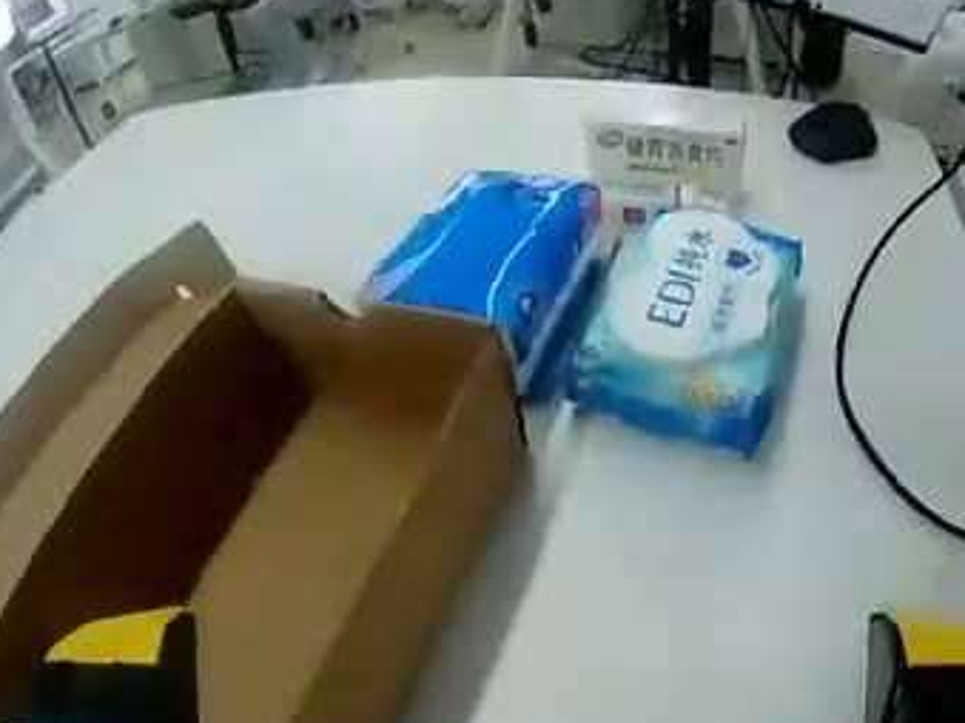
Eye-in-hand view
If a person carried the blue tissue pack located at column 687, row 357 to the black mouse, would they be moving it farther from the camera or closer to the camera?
Farther.
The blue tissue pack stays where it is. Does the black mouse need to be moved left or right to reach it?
Left.
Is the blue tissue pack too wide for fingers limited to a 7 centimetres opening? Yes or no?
Yes.
